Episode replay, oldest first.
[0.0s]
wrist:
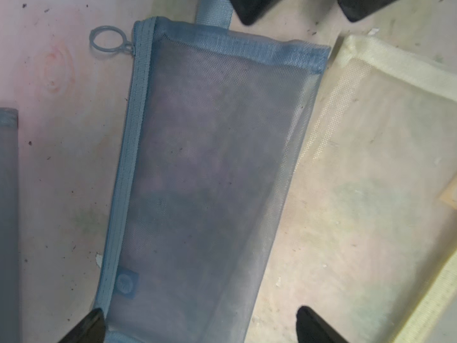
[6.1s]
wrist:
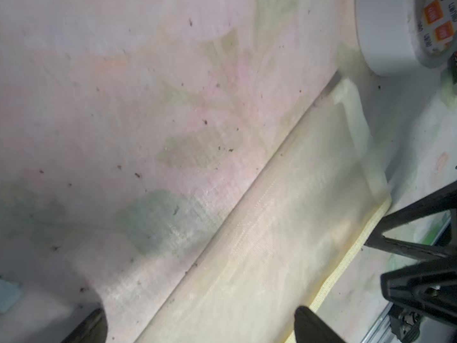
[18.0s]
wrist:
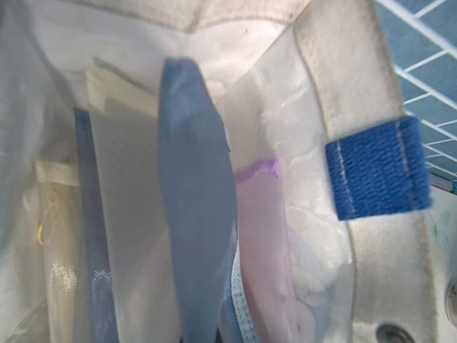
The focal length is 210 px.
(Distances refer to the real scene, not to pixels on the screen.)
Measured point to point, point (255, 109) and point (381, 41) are 0.060 meters apart.
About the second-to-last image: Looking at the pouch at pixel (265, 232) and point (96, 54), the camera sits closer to point (96, 54).
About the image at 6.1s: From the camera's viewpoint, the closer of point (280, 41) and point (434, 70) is point (280, 41).
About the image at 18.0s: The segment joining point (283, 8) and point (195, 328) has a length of 0.125 meters.
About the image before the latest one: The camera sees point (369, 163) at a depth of 0.181 meters.
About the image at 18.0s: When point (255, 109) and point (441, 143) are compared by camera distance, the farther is point (441, 143).
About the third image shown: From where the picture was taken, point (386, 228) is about 0.103 meters away.
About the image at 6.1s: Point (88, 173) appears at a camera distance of 0.073 meters.
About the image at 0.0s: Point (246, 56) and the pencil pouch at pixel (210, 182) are 0.078 meters apart.
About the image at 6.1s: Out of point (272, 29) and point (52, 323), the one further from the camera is point (272, 29).
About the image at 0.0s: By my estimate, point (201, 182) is 0.147 meters from the camera.
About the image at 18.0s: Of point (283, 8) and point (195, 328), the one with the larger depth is point (283, 8).
